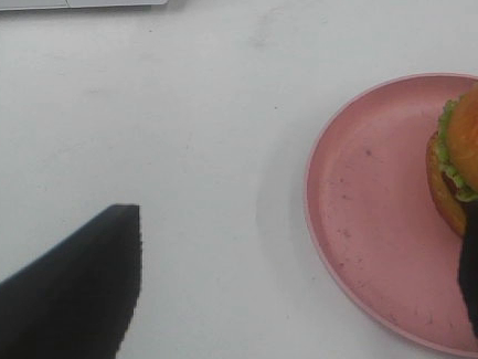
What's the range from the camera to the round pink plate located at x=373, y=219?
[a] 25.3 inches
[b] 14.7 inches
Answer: [b] 14.7 inches
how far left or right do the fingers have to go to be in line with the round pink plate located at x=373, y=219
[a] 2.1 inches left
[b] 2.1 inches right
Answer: [b] 2.1 inches right
